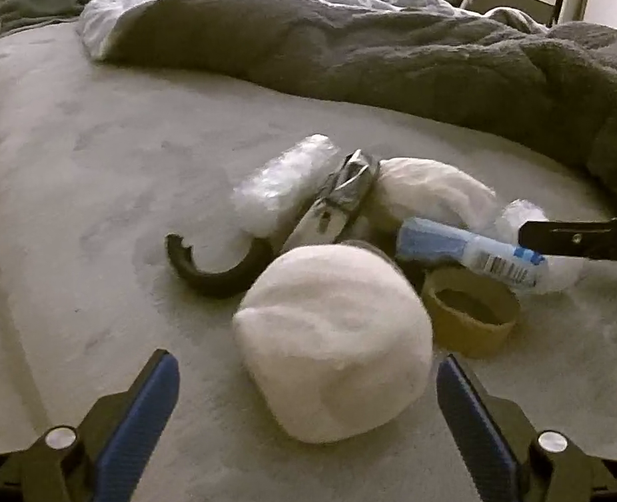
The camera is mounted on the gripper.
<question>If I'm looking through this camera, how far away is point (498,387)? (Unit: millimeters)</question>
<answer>Roughly 163 millimeters.</answer>
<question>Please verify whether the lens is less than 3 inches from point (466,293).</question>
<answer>No</answer>
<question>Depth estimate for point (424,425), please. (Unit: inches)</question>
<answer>Close to 5.8 inches.</answer>
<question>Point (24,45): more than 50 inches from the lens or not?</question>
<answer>No</answer>
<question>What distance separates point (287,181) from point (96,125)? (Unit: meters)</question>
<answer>roughly 0.229 meters</answer>
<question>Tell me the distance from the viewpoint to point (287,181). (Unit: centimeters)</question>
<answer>Its depth is about 20.8 centimeters.</answer>
